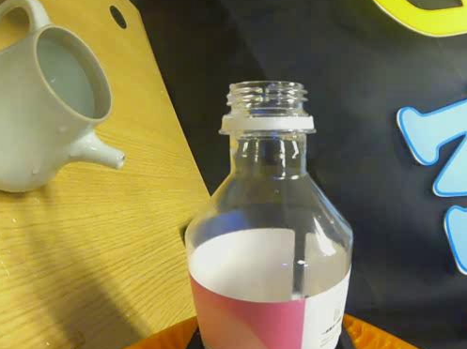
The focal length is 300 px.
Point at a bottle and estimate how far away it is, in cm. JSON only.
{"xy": [268, 231], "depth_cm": 8.2}
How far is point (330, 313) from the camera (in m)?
0.086
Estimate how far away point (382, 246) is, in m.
0.481
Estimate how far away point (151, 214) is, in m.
0.288
